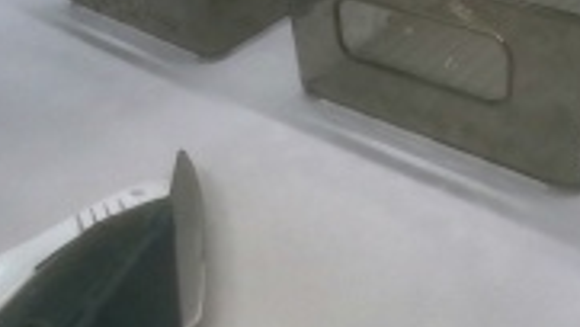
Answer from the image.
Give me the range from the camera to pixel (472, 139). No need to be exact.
28 cm.
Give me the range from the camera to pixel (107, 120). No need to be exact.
36 cm.
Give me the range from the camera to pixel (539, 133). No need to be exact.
26 cm.
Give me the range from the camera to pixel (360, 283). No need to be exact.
25 cm.
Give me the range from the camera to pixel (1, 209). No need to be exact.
31 cm.
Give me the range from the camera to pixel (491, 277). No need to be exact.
24 cm.
